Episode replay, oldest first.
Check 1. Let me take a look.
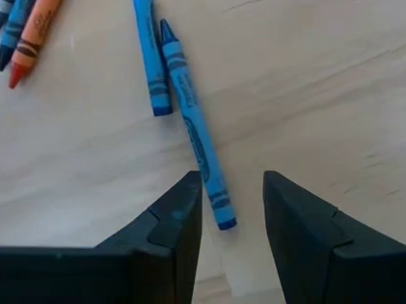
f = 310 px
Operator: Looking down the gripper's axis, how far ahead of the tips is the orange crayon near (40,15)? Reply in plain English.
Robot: About 54 mm, forward only.
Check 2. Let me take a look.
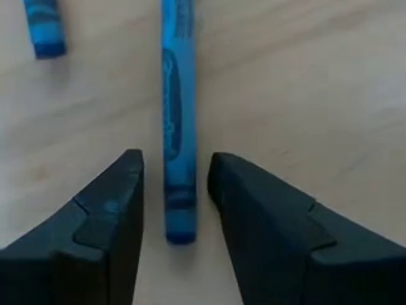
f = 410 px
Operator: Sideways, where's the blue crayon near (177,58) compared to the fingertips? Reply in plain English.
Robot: 3 mm left, roughly.
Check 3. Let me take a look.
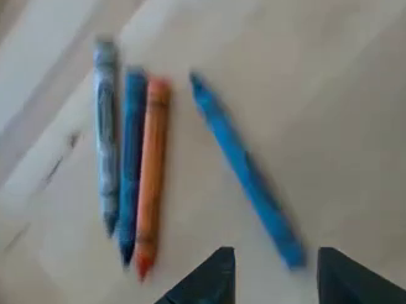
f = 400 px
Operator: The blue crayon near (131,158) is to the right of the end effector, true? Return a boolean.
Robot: false
